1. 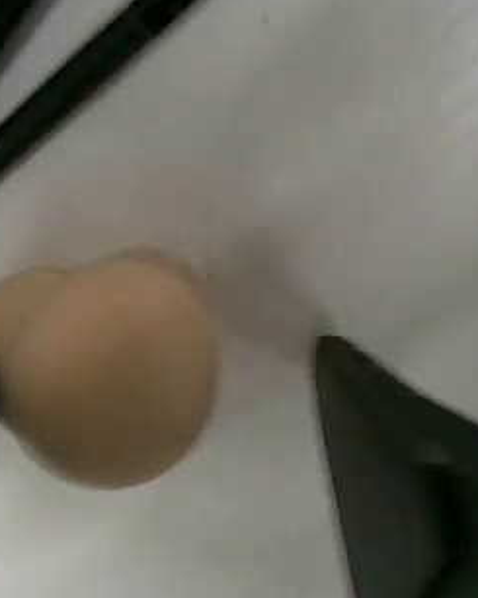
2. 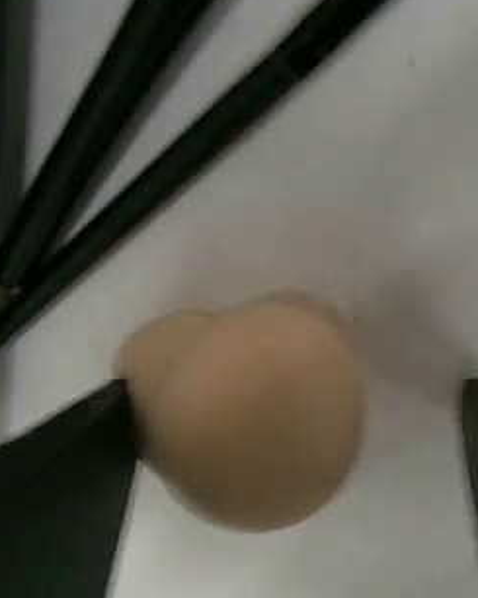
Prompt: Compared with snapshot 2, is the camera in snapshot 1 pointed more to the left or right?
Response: right

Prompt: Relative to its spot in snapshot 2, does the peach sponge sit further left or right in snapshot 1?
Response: left

